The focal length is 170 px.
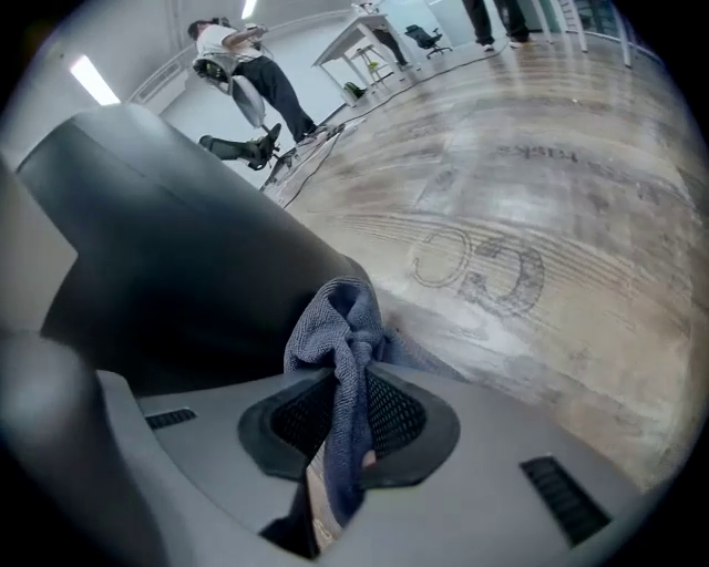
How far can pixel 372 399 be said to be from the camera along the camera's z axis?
0.295 ft

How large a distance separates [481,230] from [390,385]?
14.2 cm

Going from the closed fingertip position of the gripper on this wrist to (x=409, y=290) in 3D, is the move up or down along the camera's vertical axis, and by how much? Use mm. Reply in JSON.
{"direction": "up", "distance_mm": 46}

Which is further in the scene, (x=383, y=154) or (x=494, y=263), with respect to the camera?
(x=383, y=154)

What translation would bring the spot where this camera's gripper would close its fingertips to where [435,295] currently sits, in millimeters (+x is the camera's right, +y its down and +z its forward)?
(74, -43, 21)

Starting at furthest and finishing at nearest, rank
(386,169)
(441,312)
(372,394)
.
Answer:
(386,169) → (441,312) → (372,394)

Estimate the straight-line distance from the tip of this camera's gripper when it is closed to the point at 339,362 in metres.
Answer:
0.015

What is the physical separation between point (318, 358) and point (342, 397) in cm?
2.9

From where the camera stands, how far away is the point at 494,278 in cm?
10.2

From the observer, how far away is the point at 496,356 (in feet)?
0.271

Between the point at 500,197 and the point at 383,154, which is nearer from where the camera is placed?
the point at 500,197

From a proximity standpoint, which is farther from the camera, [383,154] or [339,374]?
[383,154]

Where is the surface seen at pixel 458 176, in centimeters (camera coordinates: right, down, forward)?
(12.5, -12.6, 16.1)

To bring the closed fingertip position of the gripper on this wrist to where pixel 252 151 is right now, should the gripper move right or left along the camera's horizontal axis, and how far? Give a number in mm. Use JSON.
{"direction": "left", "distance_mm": 1106}

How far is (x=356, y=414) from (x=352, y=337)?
53 mm

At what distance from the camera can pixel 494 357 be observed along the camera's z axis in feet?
0.273

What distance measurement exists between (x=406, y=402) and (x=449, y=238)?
13.7cm

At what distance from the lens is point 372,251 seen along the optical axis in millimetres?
196

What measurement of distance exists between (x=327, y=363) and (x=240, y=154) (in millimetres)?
2300

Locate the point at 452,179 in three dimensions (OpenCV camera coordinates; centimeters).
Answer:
(11.9, -12.2, 16.4)

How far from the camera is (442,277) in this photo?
0.130m

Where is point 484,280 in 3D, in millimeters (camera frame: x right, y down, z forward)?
(99, -1, 107)

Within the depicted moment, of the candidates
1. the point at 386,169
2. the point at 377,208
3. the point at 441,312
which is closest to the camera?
the point at 441,312

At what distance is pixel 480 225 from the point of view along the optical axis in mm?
124

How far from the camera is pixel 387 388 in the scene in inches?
3.06

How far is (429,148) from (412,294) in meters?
0.253

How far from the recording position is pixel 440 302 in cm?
12.3
